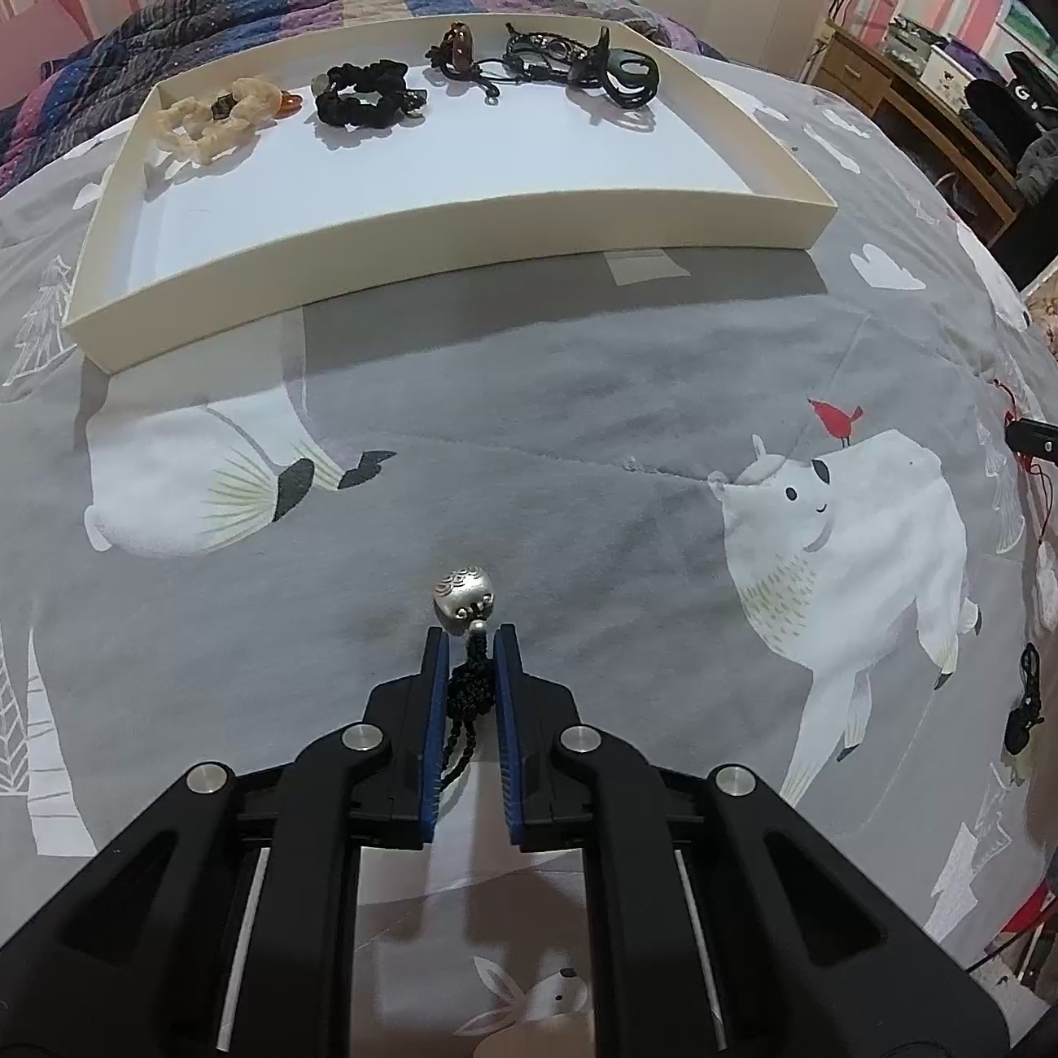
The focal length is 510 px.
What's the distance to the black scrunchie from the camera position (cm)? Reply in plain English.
Roughly 19.9 centimetres.
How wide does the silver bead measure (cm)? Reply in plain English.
Close to 1.7 centimetres.
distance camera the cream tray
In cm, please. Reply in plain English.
Approximately 14.3 centimetres.
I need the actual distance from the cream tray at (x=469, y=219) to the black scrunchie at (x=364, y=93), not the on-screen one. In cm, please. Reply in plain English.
Looks like 15.8 centimetres.
